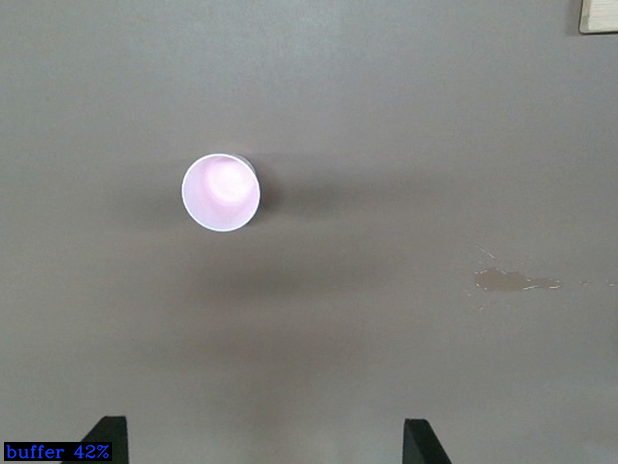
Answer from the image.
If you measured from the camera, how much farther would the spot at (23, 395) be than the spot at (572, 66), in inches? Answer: I'd say 3.7 inches.
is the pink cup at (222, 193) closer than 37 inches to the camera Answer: yes
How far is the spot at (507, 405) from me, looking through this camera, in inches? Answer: Approximately 25.5 inches.
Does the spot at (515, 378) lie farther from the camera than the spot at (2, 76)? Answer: yes
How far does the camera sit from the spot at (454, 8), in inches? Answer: 19.4 inches, roughly.
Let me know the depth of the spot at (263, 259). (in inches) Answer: 22.3 inches.
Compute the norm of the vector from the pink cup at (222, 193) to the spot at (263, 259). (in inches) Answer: roughly 3.8 inches
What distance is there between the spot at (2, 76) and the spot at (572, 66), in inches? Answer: About 24.1 inches, straight-line.
